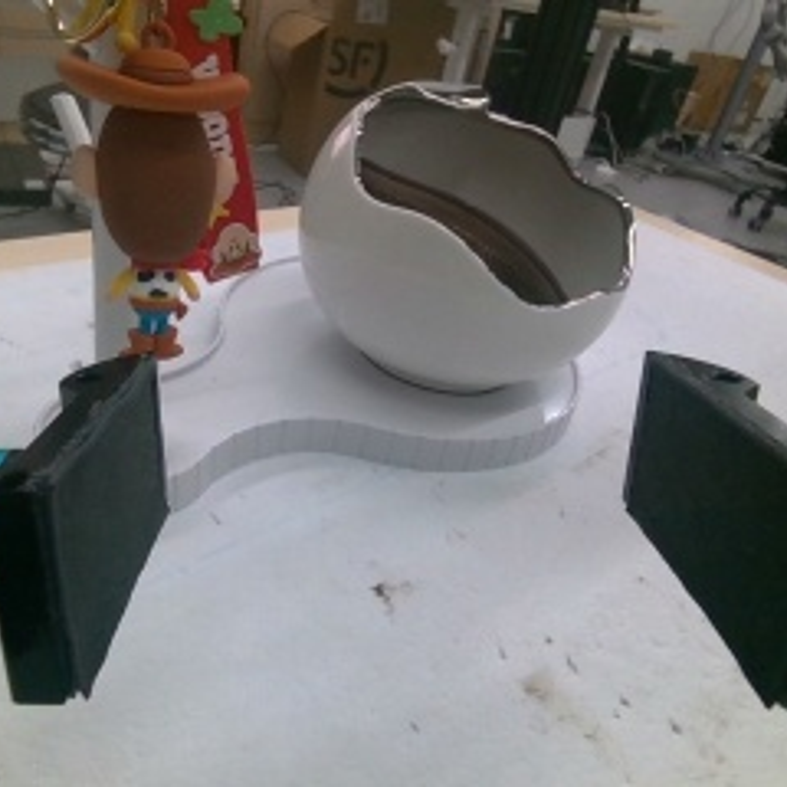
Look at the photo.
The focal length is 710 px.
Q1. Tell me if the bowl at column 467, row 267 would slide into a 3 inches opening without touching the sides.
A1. no

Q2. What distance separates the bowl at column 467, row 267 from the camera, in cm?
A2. approx. 23.4 centimetres

